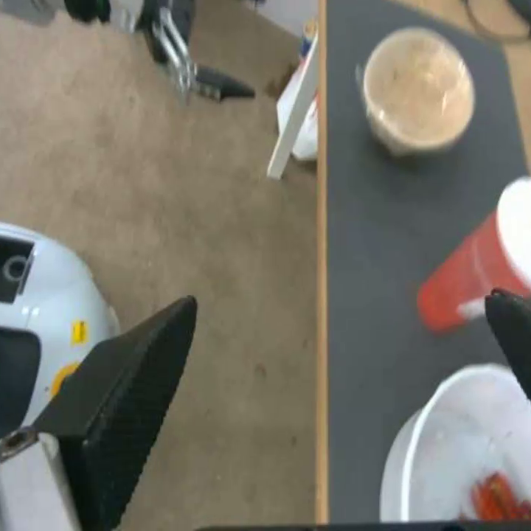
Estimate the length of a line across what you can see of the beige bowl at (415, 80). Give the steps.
True size ≈ 17.2 cm
Endpoints: (407, 28), (427, 152)
Size in pixels = sqrt((427 - 407)^2 + (152 - 28)^2) = 126 px
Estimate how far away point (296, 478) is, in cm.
114.0
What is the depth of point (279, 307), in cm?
128.7
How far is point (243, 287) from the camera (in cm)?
126.7
